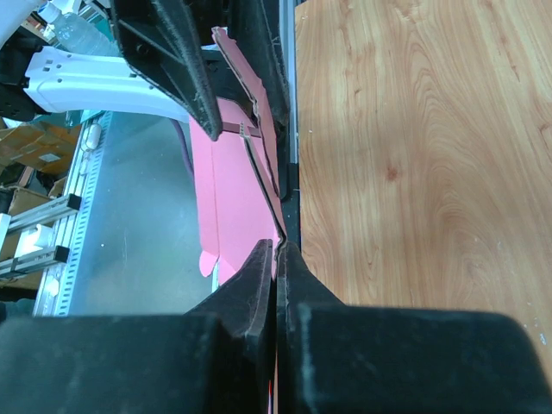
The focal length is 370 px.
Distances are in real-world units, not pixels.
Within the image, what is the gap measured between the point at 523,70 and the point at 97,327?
446 millimetres

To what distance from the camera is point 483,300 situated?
0.315 m

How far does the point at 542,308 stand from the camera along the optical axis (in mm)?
291

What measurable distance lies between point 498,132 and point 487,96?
4.4 cm

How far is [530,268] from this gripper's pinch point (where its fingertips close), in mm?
269

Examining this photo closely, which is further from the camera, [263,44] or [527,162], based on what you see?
[527,162]

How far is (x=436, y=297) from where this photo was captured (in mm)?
337

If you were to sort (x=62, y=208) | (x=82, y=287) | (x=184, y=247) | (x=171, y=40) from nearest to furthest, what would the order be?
1. (x=171, y=40)
2. (x=184, y=247)
3. (x=82, y=287)
4. (x=62, y=208)

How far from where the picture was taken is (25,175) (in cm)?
288.5

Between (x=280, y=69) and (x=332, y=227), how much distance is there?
0.262 meters

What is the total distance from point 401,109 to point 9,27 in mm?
398

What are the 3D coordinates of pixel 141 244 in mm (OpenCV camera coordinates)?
(-219, 61, 600)

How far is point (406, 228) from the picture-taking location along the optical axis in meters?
0.374

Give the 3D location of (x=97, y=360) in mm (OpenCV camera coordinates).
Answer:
(-15, 13, 31)

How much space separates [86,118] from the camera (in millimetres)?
868

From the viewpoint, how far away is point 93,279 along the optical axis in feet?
2.097

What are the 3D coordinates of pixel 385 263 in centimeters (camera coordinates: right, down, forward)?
(11.0, 5.7, 37.3)

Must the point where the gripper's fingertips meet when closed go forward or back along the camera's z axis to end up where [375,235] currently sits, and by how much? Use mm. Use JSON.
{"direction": "forward", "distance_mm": 240}

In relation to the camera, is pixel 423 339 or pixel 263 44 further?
pixel 263 44

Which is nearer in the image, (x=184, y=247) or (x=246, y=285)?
(x=246, y=285)

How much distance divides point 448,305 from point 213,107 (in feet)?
0.907

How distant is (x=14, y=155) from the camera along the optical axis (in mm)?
2651

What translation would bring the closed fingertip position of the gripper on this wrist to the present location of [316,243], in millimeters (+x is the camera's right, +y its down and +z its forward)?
(53, 25, 276)

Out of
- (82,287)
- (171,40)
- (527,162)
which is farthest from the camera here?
(82,287)

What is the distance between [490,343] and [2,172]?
160.57 inches

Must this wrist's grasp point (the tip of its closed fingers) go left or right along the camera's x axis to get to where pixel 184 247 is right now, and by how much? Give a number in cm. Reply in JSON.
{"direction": "left", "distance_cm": 12.8}

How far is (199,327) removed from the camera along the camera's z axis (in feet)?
0.110
